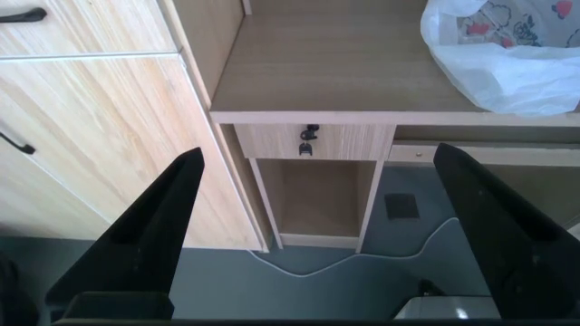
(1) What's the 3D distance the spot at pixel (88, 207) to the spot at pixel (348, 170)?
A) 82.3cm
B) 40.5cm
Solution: A)
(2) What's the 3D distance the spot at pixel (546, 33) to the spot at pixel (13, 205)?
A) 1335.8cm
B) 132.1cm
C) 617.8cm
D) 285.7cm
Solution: B)
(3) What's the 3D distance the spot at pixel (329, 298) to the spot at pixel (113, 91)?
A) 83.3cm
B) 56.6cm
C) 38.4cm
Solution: A)
